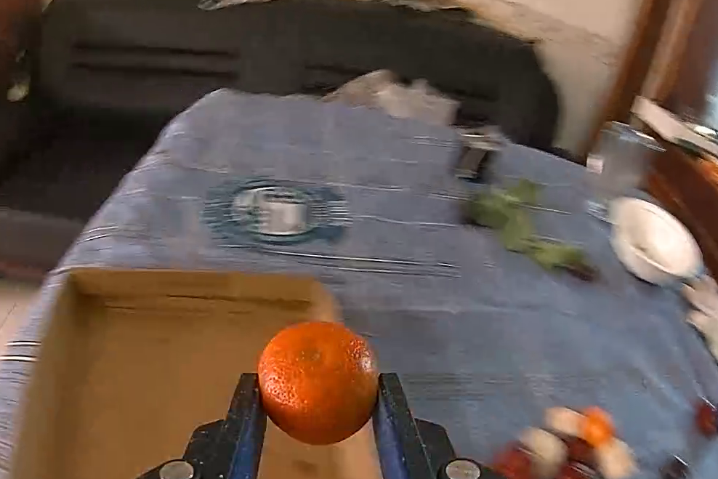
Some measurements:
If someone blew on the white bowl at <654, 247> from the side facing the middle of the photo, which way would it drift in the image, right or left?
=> right
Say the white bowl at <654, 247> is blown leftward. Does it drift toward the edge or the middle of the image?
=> the middle
